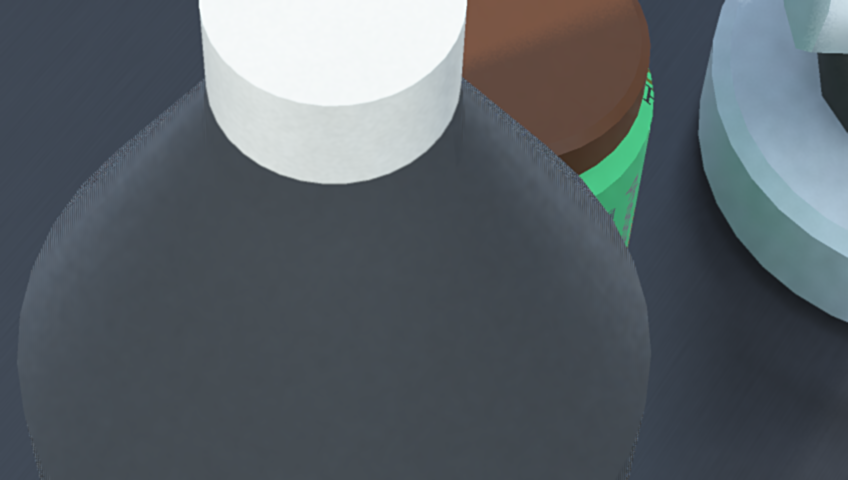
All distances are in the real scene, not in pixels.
The segment joining the spot at pixel (435, 411) and the spot at pixel (698, 229) has a length of 32.9 centimetres.
The segment joining the spot at pixel (413, 55) and the spot at pixel (743, 63) has a length of 34.9 centimetres.
The segment joining the spot at pixel (747, 241) and the spot at pixel (625, 51) has a length of 12.6 centimetres.
Along the camera's viewing axis, the spot at pixel (625, 51) is 50.9 centimetres out.
In this image, the depth of the spot at pixel (413, 55) is roughly 27.6 centimetres.
The depth of the spot at pixel (698, 229) is 63.1 centimetres.
In the comparison between the spot at pixel (794, 155) and the spot at pixel (435, 411), the closer to the camera is the spot at pixel (435, 411).
The spot at pixel (743, 63) sits 61.5 centimetres from the camera.
